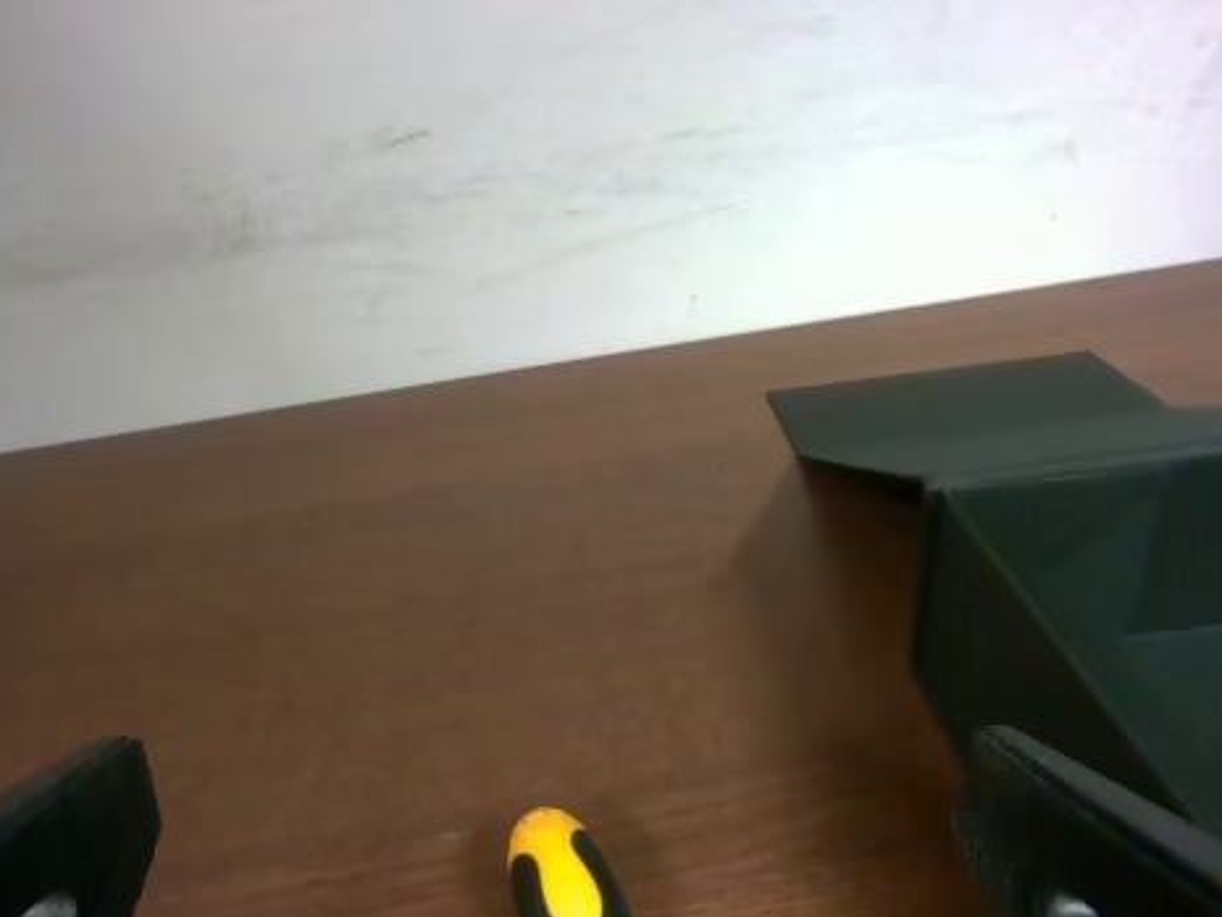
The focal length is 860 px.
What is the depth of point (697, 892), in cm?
26.3
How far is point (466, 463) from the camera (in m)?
0.52
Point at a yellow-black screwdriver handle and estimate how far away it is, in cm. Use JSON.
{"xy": [568, 897], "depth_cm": 23.4}
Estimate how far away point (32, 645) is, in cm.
41.8
